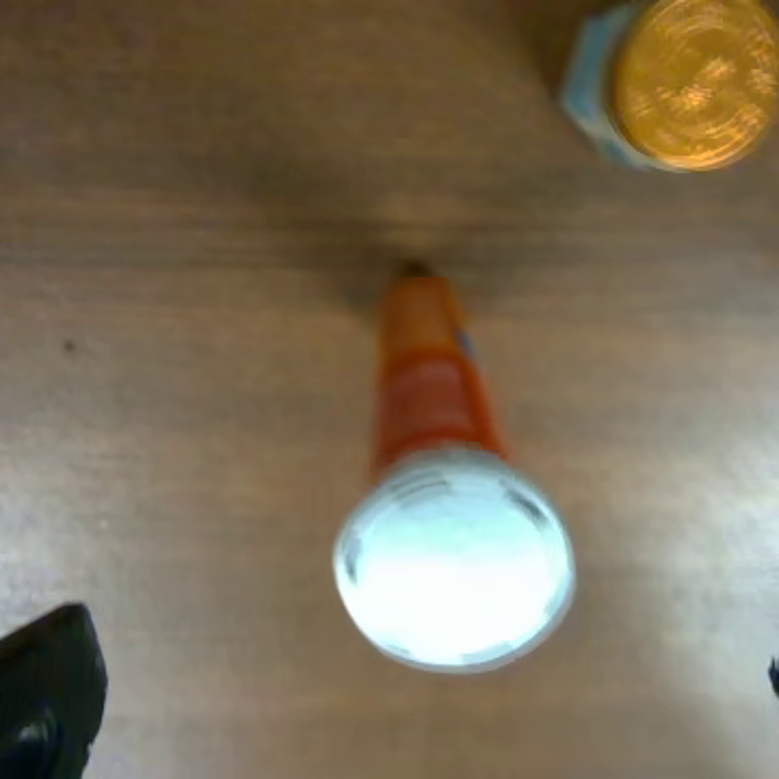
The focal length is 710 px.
* **finger-to-gold lid gap:** 13.7 cm
* **finger-to-container at <453, 544> gap:** 1.3 cm
